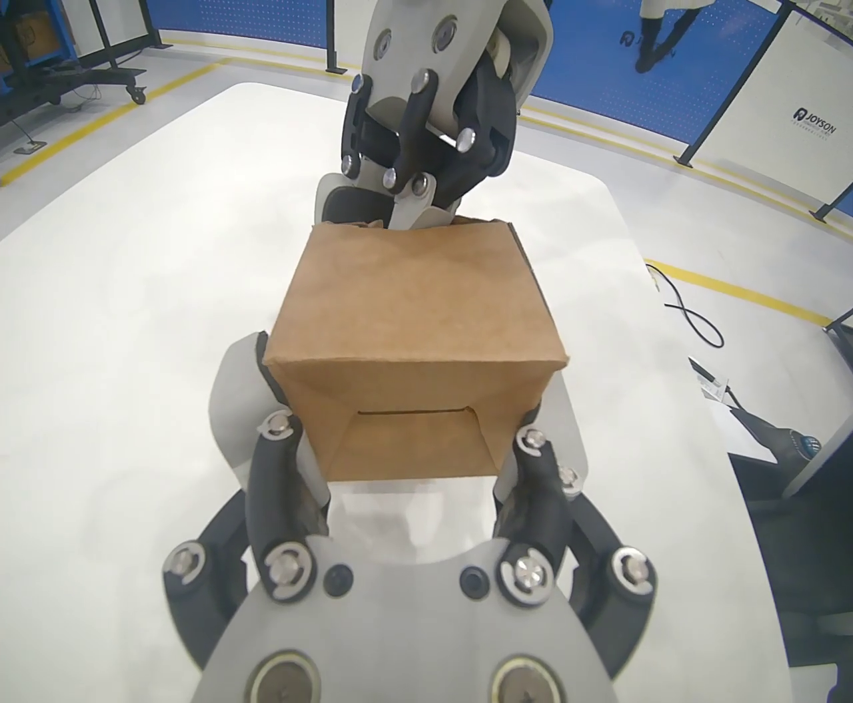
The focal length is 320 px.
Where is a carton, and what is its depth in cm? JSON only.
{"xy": [414, 300], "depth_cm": 10.0}
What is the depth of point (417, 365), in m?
0.083
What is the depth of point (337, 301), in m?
0.101
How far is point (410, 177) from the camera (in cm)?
12.4
